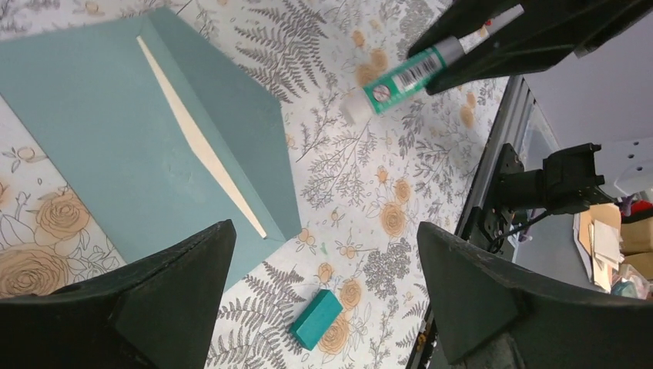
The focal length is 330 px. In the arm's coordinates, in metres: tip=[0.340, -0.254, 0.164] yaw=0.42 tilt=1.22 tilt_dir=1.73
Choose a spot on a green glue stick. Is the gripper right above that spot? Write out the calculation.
Green glue stick: at (397, 84)
Going straight down, the gripper lands at: (215, 249)
Error right in the image: about 0.044 m
Error up in the image: about 0.087 m
Image right, in the arm's axes = (cos(yaw), sin(yaw)) = (cos(0.42), sin(0.42)) = (0.913, 0.408)
Image up, in the arm's axes = (-sin(yaw), cos(yaw)) = (-0.408, 0.913)
Move = error right * image right + error up * image up = 0.044 * (0.913, 0.408) + 0.087 * (-0.408, 0.913) = (0.005, 0.097) m
Target = tip + move = (0.340, -0.254) + (0.005, 0.097) = (0.345, -0.157) m
Distance to move = sqrt(0.005^2 + 0.097^2) = 0.097 m
Lined up (within 0.02 m)? 0.097 >= 0.02, so no
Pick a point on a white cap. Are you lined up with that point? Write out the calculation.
White cap: at (356, 111)
Going straight down, the gripper lands at: (215, 249)
Error right in the image: about 0.031 m
Error up in the image: about 0.074 m
Image right, in the arm's axes = (cos(yaw), sin(yaw)) = (cos(0.42), sin(0.42)) = (0.913, 0.408)
Image up, in the arm's axes = (-sin(yaw), cos(yaw)) = (-0.408, 0.913)
Move = error right * image right + error up * image up = 0.031 * (0.913, 0.408) + 0.074 * (-0.408, 0.913) = (-0.002, 0.080) m
Target = tip + move = (0.340, -0.254) + (-0.002, 0.080) = (0.338, -0.174) m
Distance to move = sqrt((-0.002)^2 + 0.080^2) = 0.080 m
Lined up (within 0.02 m)? 0.080 >= 0.02, so no
